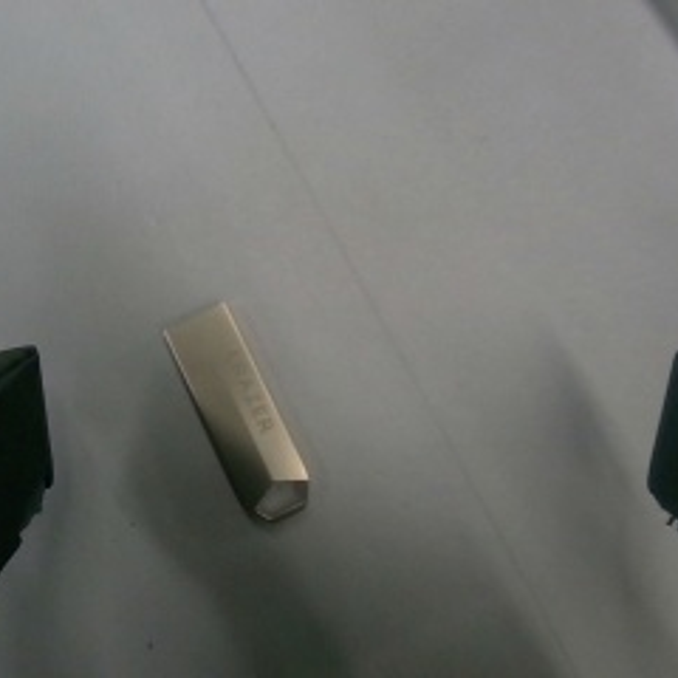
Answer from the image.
> From end to end, how long is the metal USB stick (millimeters)? Reply in plain English.
The estimated length of the metal USB stick is 39 mm.
> Do you know how wide the metal USB stick is (millimeters)? Reply in plain English.
The breadth of the metal USB stick is about 13 mm.
> Estimate depth: the tabletop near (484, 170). In millimeters, please. Reply in plain English.
The distance between the camera and the tabletop comes out to 116 mm.
> How far away does the metal USB stick sit from the point where this was shot (millimeters)? Reply in plain English.
Looking through the camera, the metal USB stick is about 110 mm away.
